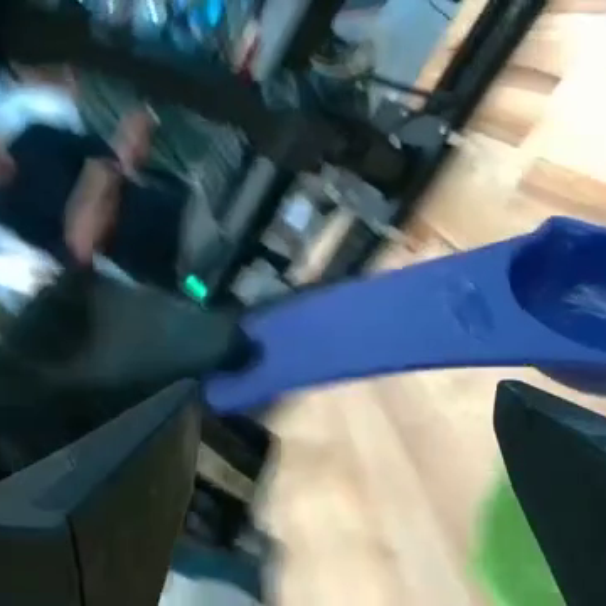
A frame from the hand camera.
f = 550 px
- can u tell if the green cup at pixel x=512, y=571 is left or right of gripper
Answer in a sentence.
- For the green cup at pixel x=512, y=571, it's right.
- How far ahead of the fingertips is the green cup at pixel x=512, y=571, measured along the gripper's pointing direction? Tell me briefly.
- Close to 7.6 cm.
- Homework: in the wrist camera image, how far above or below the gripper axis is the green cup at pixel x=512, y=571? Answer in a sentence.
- Jog 12.6 cm down.
